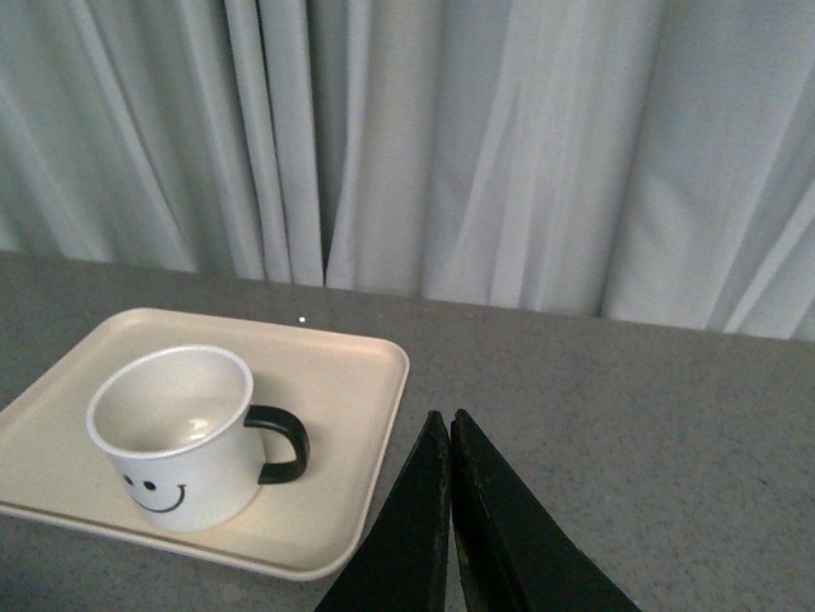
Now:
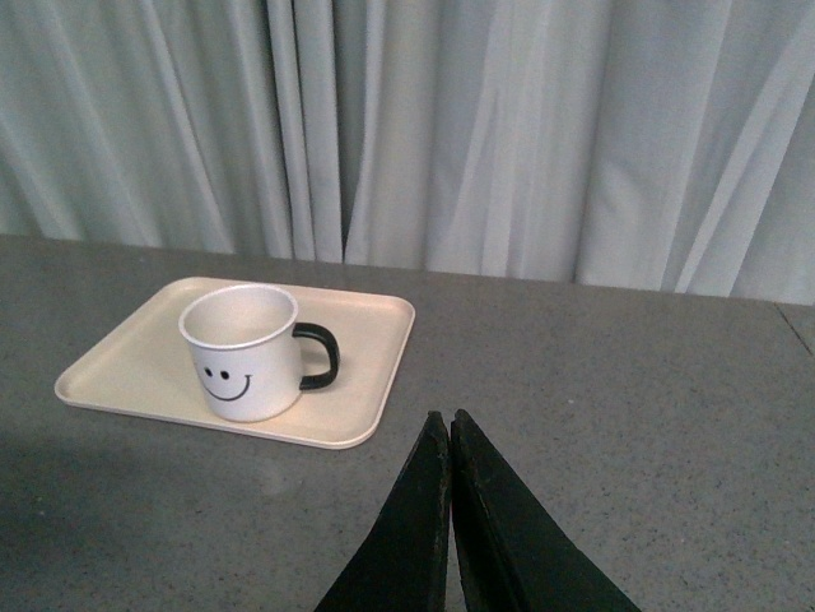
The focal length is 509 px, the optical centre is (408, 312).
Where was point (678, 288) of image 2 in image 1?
[728, 327]
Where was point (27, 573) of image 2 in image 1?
out of view
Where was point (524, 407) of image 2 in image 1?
[549, 505]
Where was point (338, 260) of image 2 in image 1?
[318, 283]
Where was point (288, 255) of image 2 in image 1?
[259, 275]
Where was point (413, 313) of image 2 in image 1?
[407, 363]
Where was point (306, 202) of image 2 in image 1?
[278, 215]
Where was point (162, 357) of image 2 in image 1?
hidden
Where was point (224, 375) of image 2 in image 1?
[149, 486]
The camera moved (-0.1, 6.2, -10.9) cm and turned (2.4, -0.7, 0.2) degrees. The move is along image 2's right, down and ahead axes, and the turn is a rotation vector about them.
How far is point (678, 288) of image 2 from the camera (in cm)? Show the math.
Same point in image 1: (728, 327)
Lens distortion: small
Without the rotation = (728, 327) rotated by (-2.4, 0.7, -0.2) degrees = (738, 347)
Disparity in x = 738 − 678 = 60 px
Pixels from centre = 738 − 408 = 330 px
Depth = (focal length × move right − pixels from centre × move ahead) / disparity = (509 × (-0.1) − 330 × (-10.9)) / 60 = (-50.9 − (-3597)) / 60 = 3546.1 / 60 = 59.1 cm
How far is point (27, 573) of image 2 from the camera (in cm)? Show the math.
Same point in image 1: out of view, so can't triangulate
Depth by eye ≈ 32.1 cm
